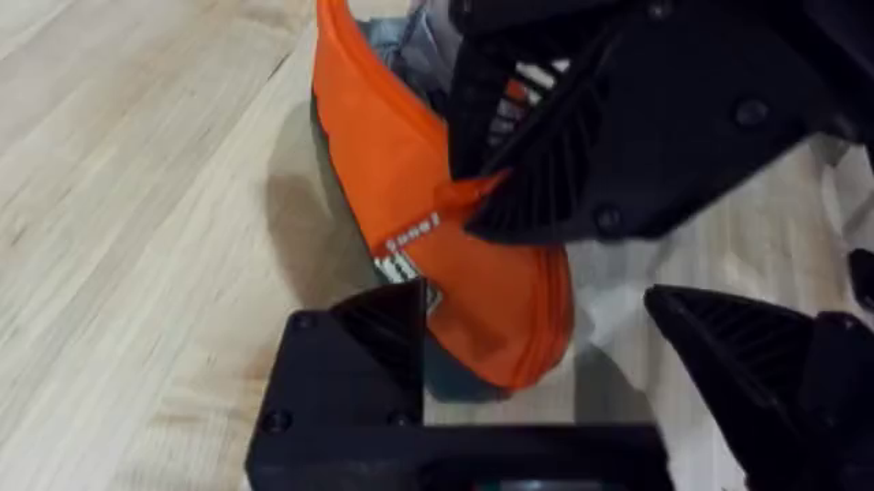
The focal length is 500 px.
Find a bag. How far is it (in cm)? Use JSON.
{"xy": [451, 259], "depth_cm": 20.5}
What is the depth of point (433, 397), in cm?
23.8
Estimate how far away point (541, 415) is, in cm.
24.4
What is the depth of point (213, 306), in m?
0.241
